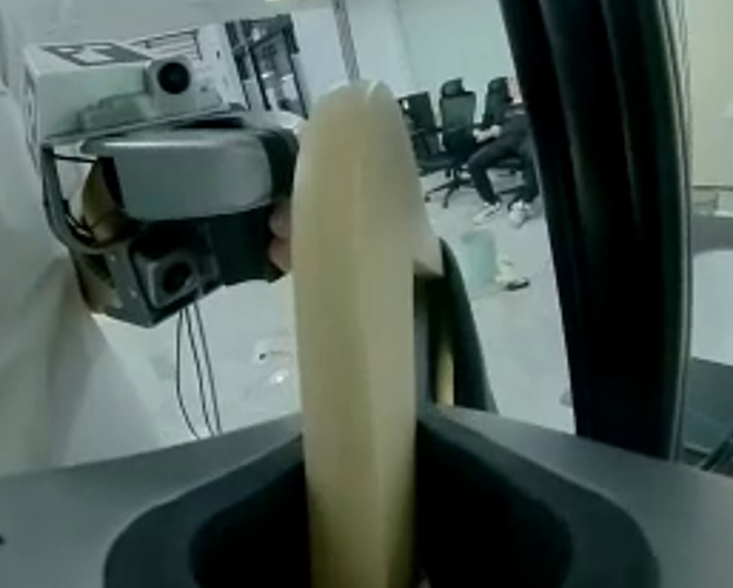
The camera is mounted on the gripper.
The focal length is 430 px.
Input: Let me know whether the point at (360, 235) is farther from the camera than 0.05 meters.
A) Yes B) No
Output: A) Yes
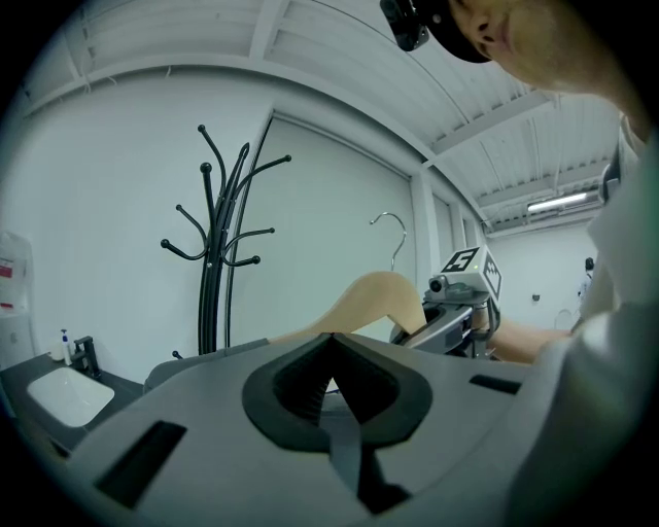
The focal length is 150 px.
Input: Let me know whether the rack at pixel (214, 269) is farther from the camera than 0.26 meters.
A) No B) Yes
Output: B) Yes
